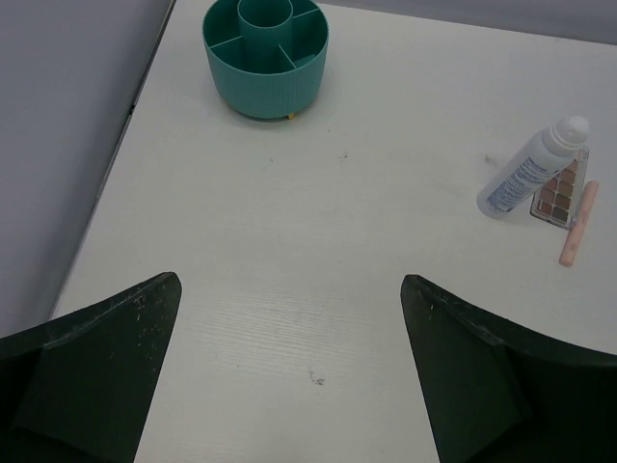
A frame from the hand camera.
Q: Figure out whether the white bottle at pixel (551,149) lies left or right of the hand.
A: That's right.
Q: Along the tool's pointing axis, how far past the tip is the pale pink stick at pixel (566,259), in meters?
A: The pale pink stick at pixel (566,259) is 0.177 m ahead.
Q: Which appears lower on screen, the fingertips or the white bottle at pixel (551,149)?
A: The fingertips are lower in the photo.
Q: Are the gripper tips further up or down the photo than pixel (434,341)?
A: In the photo, the gripper tips appear further up.
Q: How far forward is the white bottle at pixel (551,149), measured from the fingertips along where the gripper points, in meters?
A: It's 0.199 m.
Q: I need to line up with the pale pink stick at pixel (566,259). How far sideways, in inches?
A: About 12.2 in right, I think.
